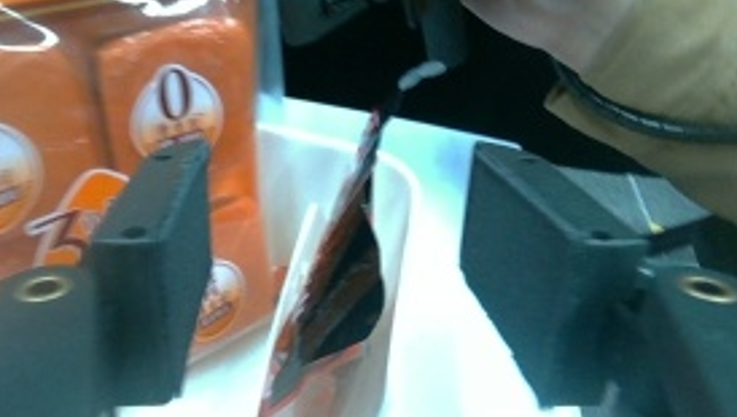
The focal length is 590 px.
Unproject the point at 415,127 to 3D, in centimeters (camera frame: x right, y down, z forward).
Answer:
(3.4, -6.2, 45.4)

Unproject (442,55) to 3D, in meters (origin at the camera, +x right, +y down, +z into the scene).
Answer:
(0.044, -0.094, 0.367)

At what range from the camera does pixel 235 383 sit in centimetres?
26.1

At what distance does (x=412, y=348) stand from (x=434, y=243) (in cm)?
8.1

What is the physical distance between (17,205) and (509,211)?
6.11 inches

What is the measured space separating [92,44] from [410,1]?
19.1cm

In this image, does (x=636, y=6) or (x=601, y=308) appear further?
(x=636, y=6)

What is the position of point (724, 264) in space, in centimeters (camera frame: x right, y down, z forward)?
(22.3, 3.6, 39.5)

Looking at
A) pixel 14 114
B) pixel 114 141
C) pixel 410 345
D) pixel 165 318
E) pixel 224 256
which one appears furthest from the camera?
pixel 410 345

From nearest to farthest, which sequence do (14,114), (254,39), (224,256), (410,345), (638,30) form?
(14,114) < (254,39) < (224,256) < (410,345) < (638,30)

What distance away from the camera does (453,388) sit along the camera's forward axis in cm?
29.0

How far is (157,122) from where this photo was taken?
20.1 cm

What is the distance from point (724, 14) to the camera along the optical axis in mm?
338

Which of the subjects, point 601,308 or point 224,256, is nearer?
point 601,308

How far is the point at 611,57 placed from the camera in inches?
13.56

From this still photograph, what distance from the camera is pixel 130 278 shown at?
0.248ft

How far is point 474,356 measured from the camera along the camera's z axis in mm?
308

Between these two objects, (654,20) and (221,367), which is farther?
(654,20)

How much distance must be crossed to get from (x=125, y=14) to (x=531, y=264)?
0.15m

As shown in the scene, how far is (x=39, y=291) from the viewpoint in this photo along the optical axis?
71 millimetres

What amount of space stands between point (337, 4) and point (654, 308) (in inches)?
8.48

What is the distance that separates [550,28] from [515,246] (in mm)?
288

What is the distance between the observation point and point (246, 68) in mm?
219
